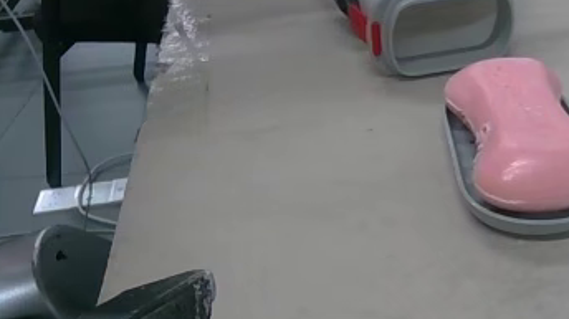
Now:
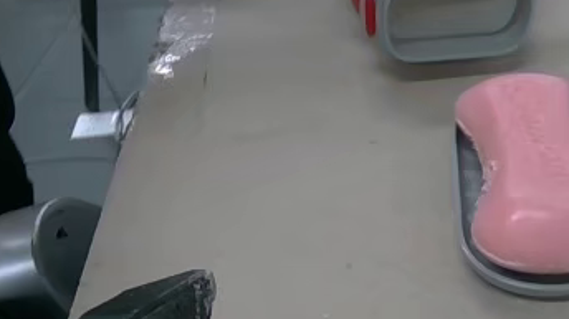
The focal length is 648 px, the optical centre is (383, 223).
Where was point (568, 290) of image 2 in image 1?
[563, 224]
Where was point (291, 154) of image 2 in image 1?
[299, 142]
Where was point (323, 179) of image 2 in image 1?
[330, 159]
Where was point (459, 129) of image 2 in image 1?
[449, 110]
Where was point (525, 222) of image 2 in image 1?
[519, 167]
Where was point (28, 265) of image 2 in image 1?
[29, 287]
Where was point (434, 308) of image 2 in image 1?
[446, 249]
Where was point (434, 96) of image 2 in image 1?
[421, 92]
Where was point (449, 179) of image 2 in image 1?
[444, 152]
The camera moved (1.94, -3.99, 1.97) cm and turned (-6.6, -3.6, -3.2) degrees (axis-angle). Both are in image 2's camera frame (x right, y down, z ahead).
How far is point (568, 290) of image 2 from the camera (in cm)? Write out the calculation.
Same point in image 1: (563, 224)
Lens distortion: small
With the camera's turn undone = (563, 224) rotated by (6.6, 3.6, 3.2) degrees = (611, 160)
Shift in y = 160 - 290 = -130 px
Pixels from centre = 160 - 223 = -63 px
Depth = (focal length * move down - pixels from centre * move ahead) / shift = (648 * (-3.99) - (-63) * 1.97) / (-130) = (-2585.52 - (-124.11)) / (-130) = -2461.41 / (-130) = 18.9 cm
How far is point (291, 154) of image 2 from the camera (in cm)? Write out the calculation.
Same point in image 1: (299, 142)
Lens distortion: small
With the camera's turn undone = (299, 142) rotated by (6.6, 3.6, 3.2) degrees = (346, 62)
Shift in y = 62 - 154 = -92 px
Pixels from centre = 62 - 223 = -161 px
Depth = (focal length * move down - pixels from centre * move ahead) / shift = (648 * (-3.99) - (-161) * 1.97) / (-92) = (-2585.52 - (-317.17)) / (-92) = -2268.35 / (-92) = 24.7 cm
